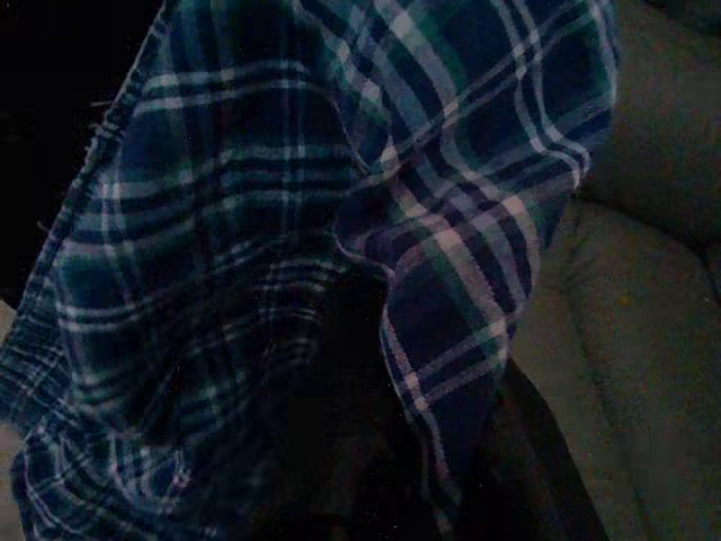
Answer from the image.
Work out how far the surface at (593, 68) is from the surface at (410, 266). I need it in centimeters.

About 4.4 centimeters, straight-line.

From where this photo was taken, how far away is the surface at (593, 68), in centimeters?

The depth is 7.2 centimeters.

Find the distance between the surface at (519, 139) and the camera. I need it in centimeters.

The surface at (519, 139) sits about 7.3 centimeters away.

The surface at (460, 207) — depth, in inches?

The depth is 2.8 inches.

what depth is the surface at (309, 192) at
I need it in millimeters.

Its depth is about 98 millimeters.

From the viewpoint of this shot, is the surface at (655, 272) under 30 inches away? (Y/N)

Y.

